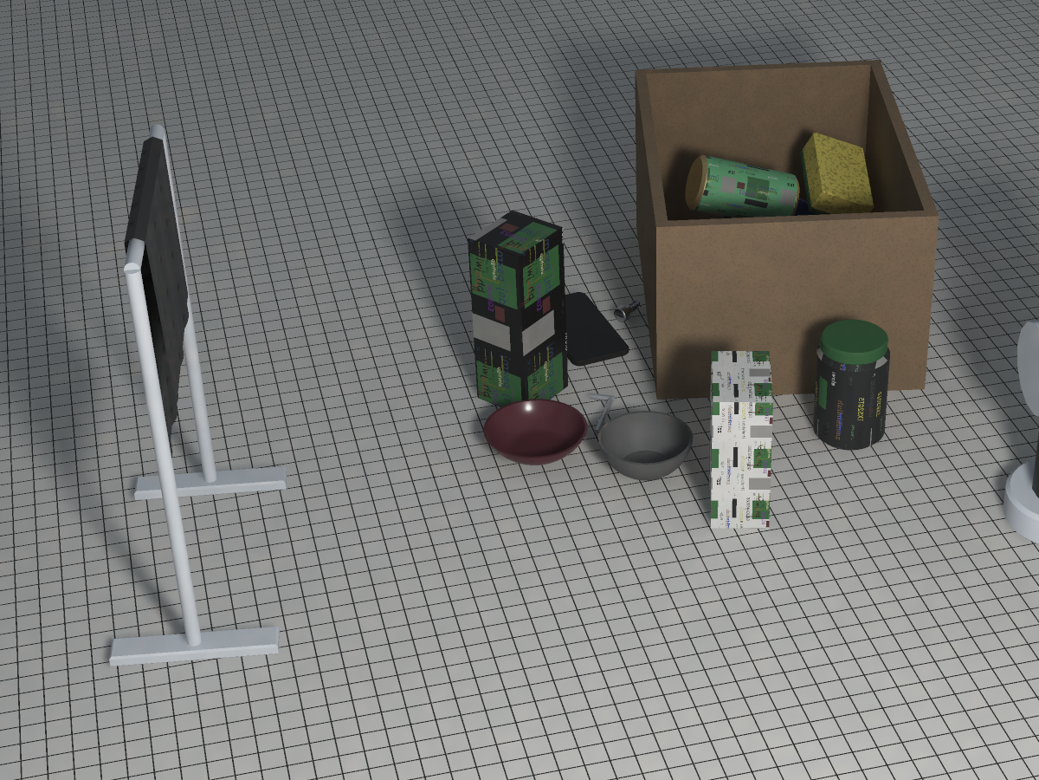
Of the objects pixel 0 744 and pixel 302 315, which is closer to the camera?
pixel 0 744

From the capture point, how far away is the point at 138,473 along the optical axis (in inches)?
86.62

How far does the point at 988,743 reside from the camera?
180.1cm

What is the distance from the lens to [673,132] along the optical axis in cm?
252.5

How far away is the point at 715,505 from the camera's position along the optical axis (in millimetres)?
2061

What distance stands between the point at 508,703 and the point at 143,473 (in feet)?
1.814

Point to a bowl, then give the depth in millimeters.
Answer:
[645, 444], 2193 millimeters

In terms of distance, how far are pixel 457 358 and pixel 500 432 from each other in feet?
0.595

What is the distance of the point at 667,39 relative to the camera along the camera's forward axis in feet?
10.184

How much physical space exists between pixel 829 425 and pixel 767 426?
0.614 ft

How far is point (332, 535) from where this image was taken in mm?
2094

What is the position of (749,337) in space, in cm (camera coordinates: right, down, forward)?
(25.3, -5.8, 223.6)

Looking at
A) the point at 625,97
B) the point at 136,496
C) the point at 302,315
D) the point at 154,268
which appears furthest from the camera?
the point at 625,97

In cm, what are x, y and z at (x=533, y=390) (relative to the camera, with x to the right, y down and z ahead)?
(1.6, 0.0, 225.3)

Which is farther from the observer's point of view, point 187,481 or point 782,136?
point 782,136

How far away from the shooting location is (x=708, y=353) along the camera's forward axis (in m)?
2.246

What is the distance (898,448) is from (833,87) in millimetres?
535

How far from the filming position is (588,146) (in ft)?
9.230
